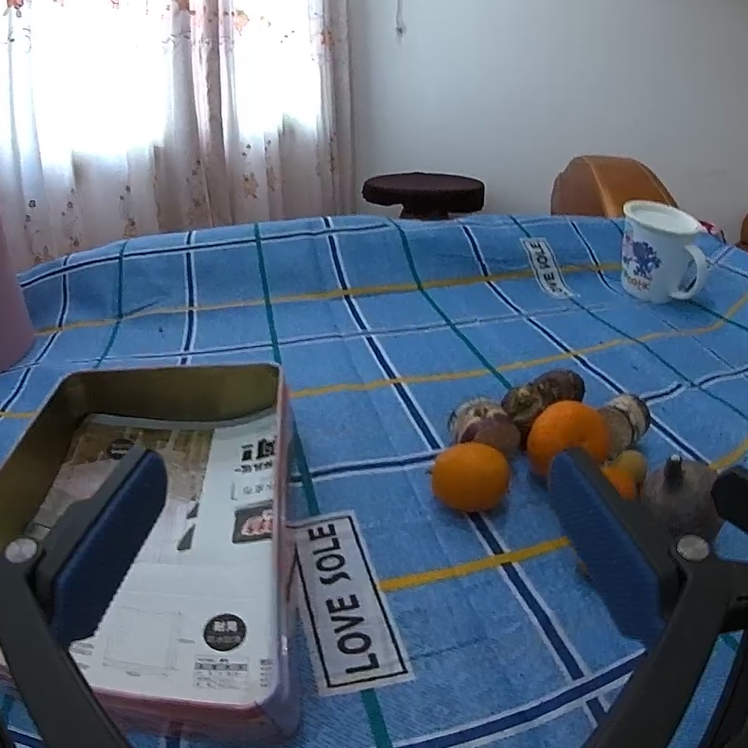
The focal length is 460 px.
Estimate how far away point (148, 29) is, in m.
1.081
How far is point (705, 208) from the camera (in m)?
2.016
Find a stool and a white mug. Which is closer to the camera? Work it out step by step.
Stool: at (422, 193), depth ≈ 204.5 cm
White mug: at (659, 261), depth ≈ 42.1 cm
Compare the depths: 42.1 < 204.5
Answer: white mug
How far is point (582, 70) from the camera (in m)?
2.000
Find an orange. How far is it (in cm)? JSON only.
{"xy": [471, 477], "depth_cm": 20.6}
